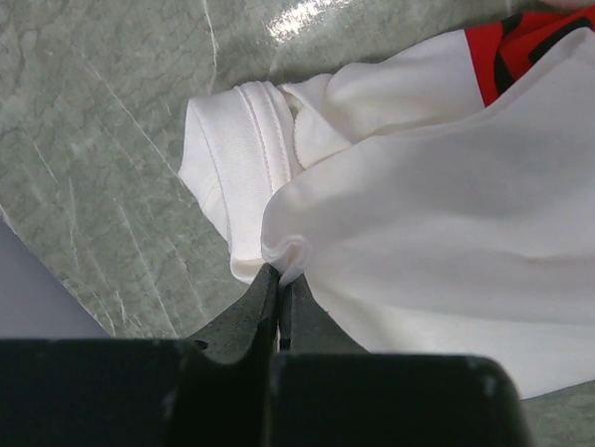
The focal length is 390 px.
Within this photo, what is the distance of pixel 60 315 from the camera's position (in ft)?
1.25

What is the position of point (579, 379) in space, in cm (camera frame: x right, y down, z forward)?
(14.3, 7.9, 19.5)

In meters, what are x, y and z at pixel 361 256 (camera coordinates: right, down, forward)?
(0.027, 0.014, 0.167)

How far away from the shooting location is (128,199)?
0.860 ft

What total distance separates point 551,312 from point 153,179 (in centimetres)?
22.6

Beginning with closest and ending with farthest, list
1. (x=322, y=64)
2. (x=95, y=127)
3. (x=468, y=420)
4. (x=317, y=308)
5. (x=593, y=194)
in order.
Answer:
(x=468, y=420)
(x=317, y=308)
(x=593, y=194)
(x=322, y=64)
(x=95, y=127)

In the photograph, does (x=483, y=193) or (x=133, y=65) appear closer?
(x=483, y=193)

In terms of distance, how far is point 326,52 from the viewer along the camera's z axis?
172 mm

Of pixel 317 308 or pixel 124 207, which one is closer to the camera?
pixel 317 308

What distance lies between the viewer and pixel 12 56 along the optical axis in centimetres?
23.0

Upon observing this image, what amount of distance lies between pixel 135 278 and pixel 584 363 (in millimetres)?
295

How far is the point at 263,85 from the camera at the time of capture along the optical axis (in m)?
0.17

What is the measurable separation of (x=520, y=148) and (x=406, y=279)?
0.07 meters

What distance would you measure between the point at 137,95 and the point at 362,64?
0.13 meters

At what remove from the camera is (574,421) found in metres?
0.24

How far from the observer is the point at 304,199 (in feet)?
0.53

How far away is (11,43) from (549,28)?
0.27 meters

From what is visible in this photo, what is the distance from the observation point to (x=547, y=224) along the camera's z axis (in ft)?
0.52

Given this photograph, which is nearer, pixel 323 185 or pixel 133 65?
pixel 323 185

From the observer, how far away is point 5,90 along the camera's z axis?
24.6 cm

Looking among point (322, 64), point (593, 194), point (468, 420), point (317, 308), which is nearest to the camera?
point (468, 420)

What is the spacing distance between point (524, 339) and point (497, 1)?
0.492 ft

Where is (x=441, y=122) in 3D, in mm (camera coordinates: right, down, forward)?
(59, -41, 158)
